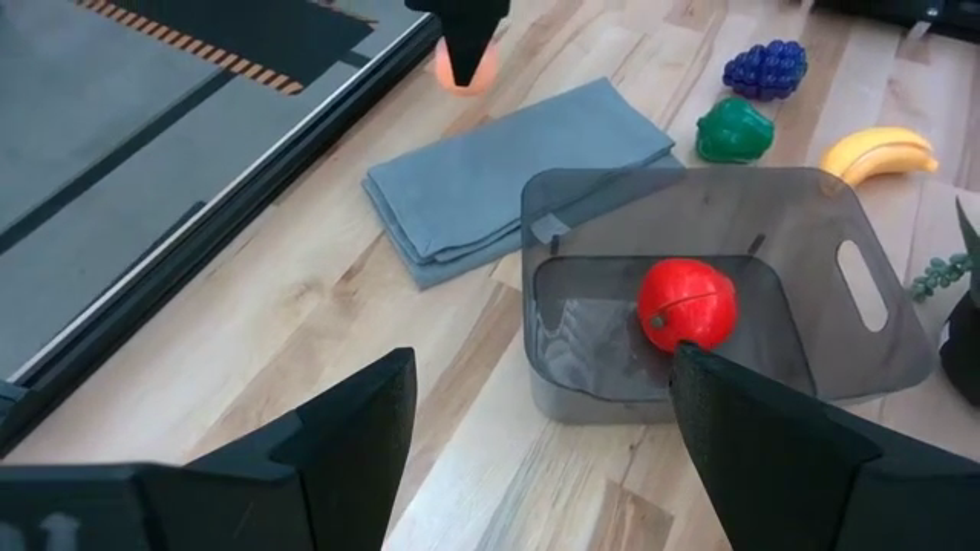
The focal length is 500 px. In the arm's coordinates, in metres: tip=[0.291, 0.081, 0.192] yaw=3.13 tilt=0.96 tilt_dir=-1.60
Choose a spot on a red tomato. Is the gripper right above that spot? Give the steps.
Red tomato: pixel (685, 303)
Going straight down, the gripper lands at: (509, 524)
Error right in the image ≈ 0.102 m
Error up in the image ≈ 0.107 m
Image right, in the arm's axes = (cos(yaw), sin(yaw)) = (cos(3.13), sin(3.13)) = (-1.000, 0.012)
Image up, in the arm's axes = (-sin(yaw), cos(yaw)) = (-0.012, -1.000)
Move = error right * image right + error up * image up = 0.102 * (-1.000, 0.012) + 0.107 * (-0.012, -1.000) = (-0.103, -0.106) m
Goal = tip + move = (0.291, 0.081) + (-0.103, -0.106) = (0.188, -0.025) m
Length of the move = sqrt((-0.103)^2 + (-0.106)^2) = 0.148 m
Lined up (within 0.02 m)? 0.148 >= 0.02, so no
